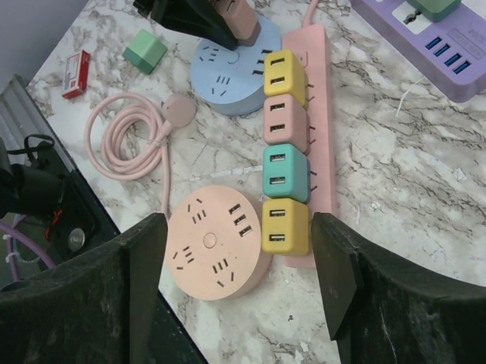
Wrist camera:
lateral delta fingertips to the purple power strip near [458, 50] Right 17 cm
Is the round blue socket near [226, 70] less than 13 cm away from the gripper tips or not? Nope
Must the jaws be moved left so they line up with the teal cube plug near [145, 52]? Yep
